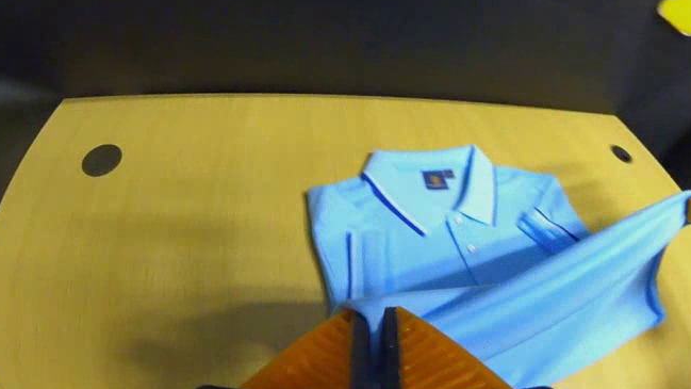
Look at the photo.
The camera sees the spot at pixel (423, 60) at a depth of 39.7 cm.
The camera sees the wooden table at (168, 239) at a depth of 30.3 cm.
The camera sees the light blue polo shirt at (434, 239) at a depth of 34.0 cm.
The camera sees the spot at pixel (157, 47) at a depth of 31.1 cm.
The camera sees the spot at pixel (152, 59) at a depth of 33.1 cm.
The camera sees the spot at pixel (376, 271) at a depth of 30.7 cm.
